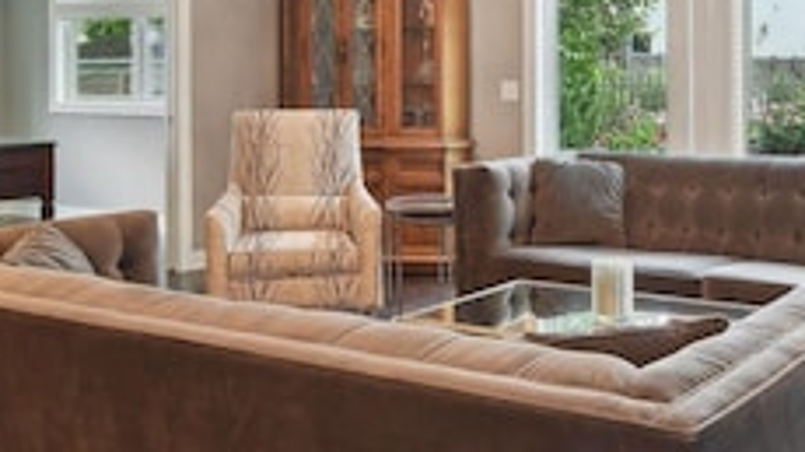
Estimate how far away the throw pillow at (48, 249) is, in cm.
254.7
